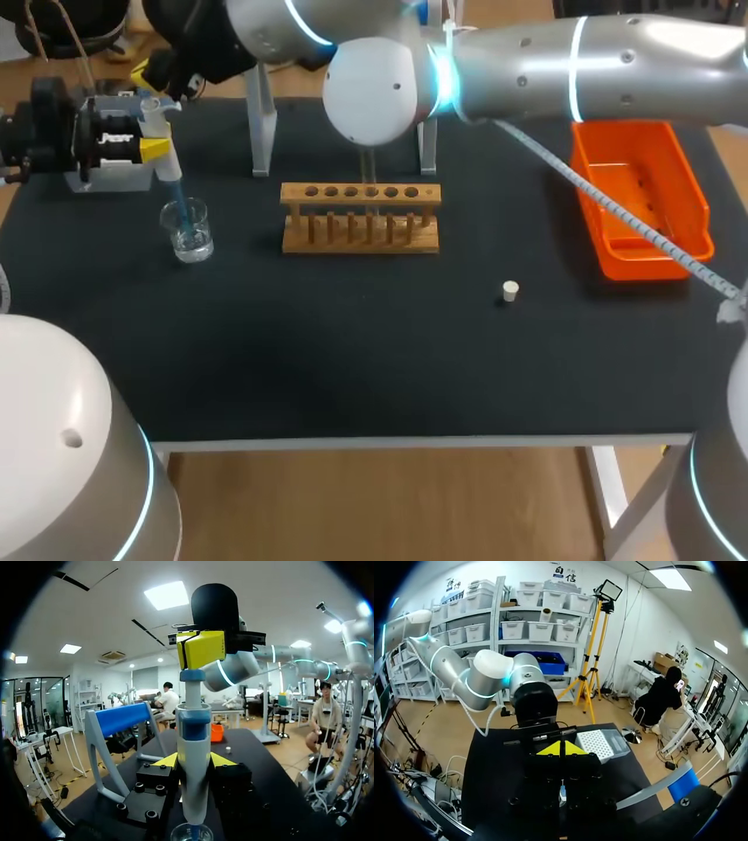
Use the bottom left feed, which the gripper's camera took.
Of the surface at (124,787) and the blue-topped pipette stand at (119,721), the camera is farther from the blue-topped pipette stand at (119,721).
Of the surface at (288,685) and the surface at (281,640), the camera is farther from the surface at (288,685).
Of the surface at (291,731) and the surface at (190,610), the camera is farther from the surface at (291,731).
